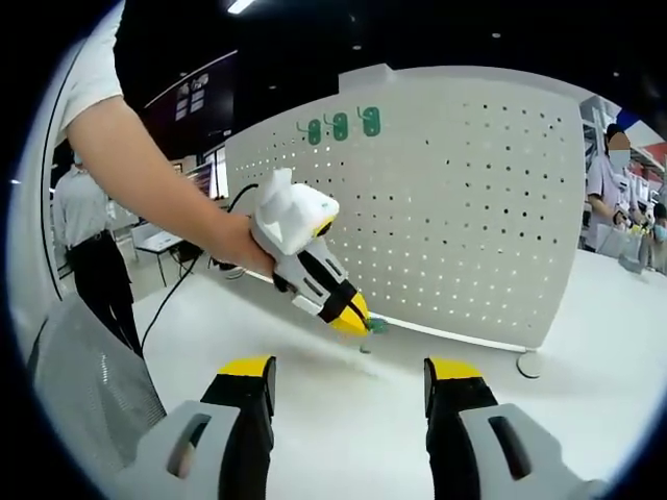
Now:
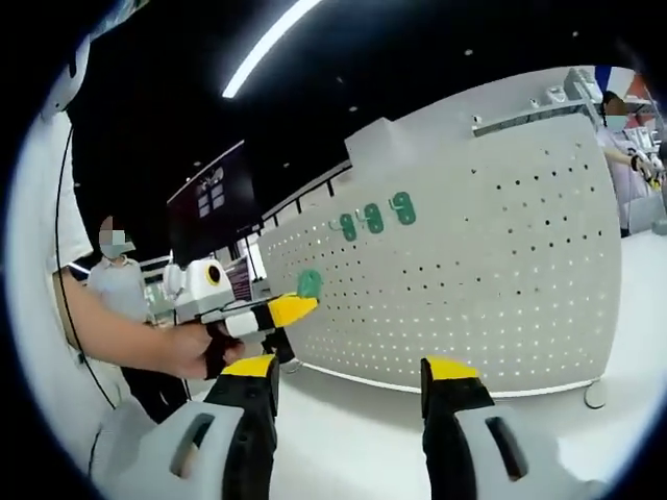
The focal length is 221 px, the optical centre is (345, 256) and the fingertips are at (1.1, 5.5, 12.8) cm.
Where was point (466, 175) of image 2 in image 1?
[439, 106]
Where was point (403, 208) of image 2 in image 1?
[370, 120]
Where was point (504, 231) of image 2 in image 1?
[465, 165]
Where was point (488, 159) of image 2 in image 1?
[464, 97]
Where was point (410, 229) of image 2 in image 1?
[372, 141]
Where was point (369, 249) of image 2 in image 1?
[329, 155]
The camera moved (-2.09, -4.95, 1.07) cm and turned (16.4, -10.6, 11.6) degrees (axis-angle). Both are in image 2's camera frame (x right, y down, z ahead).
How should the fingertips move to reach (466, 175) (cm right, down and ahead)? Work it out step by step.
Same point in image 1: (439, 106)
Lens distortion: too large to triangulate
Estimated depth ≈ 22.3 cm
Right of the camera ≈ 14.4 cm
Down from the camera ≈ -9.7 cm
Offset = (right, down, depth) − fingertips = (14.4, -9.7, 22.3) − (1.1, 5.5, 12.8) = (13.3, -15.2, 9.5) cm
If I closed now, would that point be between the fingertips? no
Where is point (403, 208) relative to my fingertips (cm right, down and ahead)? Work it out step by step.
Same point in image 1: (370, 120)
Lens distortion: too large to triangulate
Estimated depth ≈ 28.7 cm
Right of the camera ≈ 7.9 cm
Down from the camera ≈ -6.4 cm
Offset = (right, down, depth) − fingertips = (7.9, -6.4, 28.7) − (1.1, 5.5, 12.8) = (6.8, -11.9, 15.9) cm
If I closed now, would that point be between the fingertips? no
